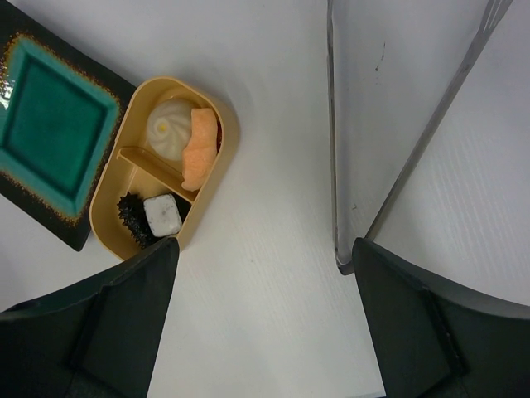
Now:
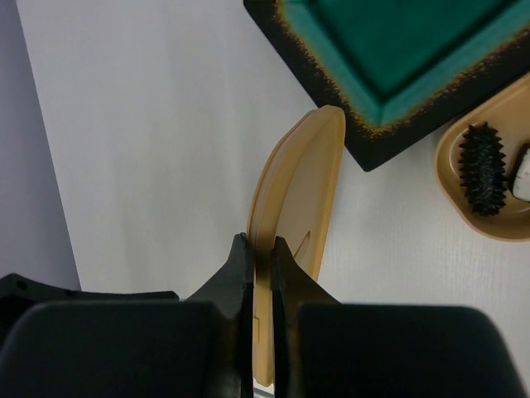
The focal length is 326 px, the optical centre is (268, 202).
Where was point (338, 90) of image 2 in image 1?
[41, 200]
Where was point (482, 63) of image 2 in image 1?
[103, 157]
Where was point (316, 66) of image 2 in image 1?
[22, 188]
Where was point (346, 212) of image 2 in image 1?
hidden
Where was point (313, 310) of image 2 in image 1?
on the gripper
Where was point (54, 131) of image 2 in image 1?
out of view
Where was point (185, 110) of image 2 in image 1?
out of view
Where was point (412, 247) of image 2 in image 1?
hidden
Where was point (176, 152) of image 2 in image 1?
out of view
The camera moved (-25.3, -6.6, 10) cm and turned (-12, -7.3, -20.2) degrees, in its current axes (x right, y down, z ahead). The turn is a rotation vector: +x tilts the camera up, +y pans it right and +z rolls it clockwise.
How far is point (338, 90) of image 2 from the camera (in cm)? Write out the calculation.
Match in image 1: (41, 200)
Lens distortion: small
With the camera's turn undone = (41, 200) rotated by (12, 7.3, 20.2) degrees = (114, 65)
Parallax in x = 114 - 338 = -224 px
Pixels from centre = 114 - 268 = -154 px
Depth = (focal length * move right - pixels from centre * move ahead) / parallax = (326 * (-25.3) - (-154) * 10) / (-224) = (-8247.8 - (-1540)) / (-224) = -6707.8 / (-224) = 29.9 cm
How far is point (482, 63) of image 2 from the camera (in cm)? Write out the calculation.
Match in image 1: (103, 157)
Lens distortion: small
With the camera's turn undone = (103, 157) rotated by (12, 7.3, 20.2) degrees = (180, 40)
Parallax in x = 180 - 482 = -302 px
Pixels from centre = 180 - 268 = -88 px
Depth = (focal length * move right - pixels from centre * move ahead) / parallax = (326 * (-25.3) - (-88) * 10) / (-302) = (-8247.8 - (-880)) / (-302) = -7367.8 / (-302) = 24.4 cm
